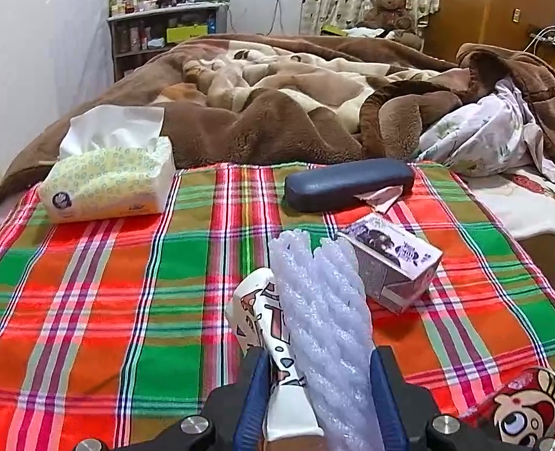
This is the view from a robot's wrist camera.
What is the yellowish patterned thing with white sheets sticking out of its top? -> It is a pack of tissues.
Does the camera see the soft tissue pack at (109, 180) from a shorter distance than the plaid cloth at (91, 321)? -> No.
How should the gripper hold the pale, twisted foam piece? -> Close the jaws gently, since the soft foam squashes easily.
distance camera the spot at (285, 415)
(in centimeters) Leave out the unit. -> 10.0
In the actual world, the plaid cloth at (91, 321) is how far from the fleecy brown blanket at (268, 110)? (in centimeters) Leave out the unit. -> 40.9
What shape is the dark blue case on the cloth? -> It is a long oblong with rounded ends.
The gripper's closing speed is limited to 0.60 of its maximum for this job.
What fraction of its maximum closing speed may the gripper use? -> It may use up to 0.60 of its maximum closing speed.
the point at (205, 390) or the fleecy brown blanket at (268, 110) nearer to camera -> point at (205, 390)
